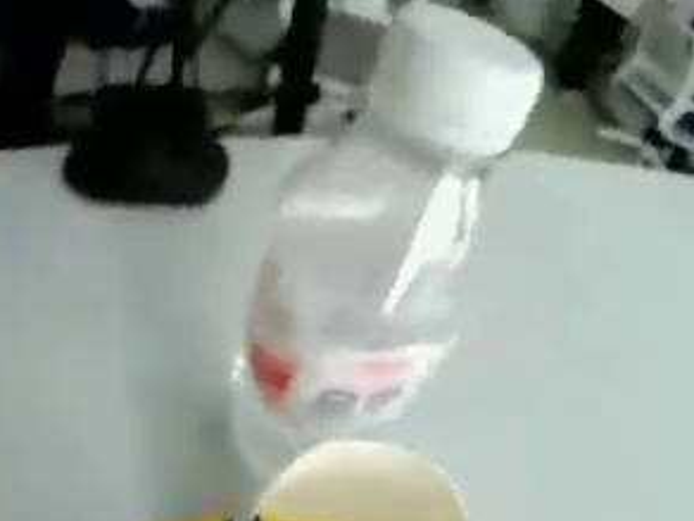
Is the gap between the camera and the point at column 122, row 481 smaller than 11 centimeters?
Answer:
No
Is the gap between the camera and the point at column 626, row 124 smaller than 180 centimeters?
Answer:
No
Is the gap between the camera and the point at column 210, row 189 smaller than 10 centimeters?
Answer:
No
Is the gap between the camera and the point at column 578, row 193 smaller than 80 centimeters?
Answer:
Yes
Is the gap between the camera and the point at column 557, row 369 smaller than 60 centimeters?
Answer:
Yes
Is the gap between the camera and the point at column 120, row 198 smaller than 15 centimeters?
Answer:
No
